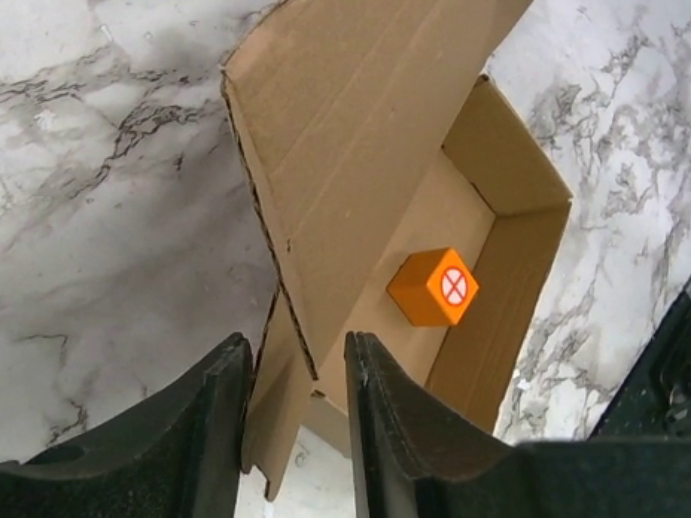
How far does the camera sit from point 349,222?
6.8 inches
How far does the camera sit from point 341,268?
7.3 inches
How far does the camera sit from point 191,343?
9.3 inches
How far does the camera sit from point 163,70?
9.5 inches
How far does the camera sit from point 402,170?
8.4 inches
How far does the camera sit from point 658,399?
18.7 inches
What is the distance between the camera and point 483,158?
13.1 inches
